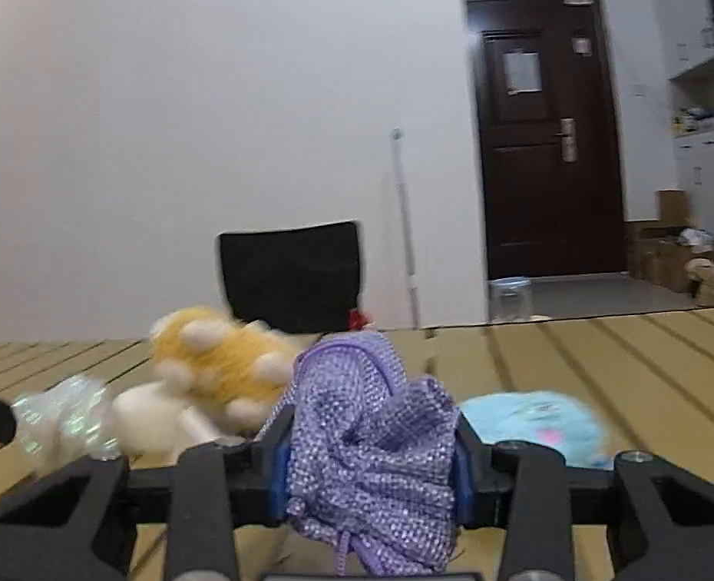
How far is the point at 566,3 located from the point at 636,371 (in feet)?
13.556

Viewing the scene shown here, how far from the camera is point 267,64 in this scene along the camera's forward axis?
1.759 m

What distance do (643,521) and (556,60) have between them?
427.9 cm

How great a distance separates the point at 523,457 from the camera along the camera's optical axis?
9.4 centimetres

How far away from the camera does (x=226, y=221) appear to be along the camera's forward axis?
73.33 inches

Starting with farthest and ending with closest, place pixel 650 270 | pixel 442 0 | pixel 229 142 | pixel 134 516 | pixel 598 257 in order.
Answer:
pixel 598 257, pixel 650 270, pixel 229 142, pixel 442 0, pixel 134 516

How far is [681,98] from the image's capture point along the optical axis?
356.9 centimetres

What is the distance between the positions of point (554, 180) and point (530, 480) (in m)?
4.110

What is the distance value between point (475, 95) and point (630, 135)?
118.8 cm

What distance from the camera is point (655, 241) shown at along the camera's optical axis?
11.141 ft

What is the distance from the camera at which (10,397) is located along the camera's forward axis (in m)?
0.466

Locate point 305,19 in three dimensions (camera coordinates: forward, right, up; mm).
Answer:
(1718, -174, 884)

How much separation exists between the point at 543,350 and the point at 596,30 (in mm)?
4041

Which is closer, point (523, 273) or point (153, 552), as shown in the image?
point (153, 552)

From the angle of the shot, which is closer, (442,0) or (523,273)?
(442,0)

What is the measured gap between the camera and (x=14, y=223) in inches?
78.29

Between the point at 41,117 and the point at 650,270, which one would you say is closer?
the point at 41,117

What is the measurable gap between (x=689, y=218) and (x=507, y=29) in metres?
1.900

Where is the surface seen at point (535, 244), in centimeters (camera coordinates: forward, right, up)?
(394.7, 127.6, 32.6)

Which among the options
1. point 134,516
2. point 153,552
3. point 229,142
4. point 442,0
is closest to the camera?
point 134,516

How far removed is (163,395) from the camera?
350 mm

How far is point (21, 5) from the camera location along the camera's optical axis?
184.7cm

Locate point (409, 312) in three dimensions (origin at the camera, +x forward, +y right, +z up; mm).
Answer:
(1819, 167, -70)
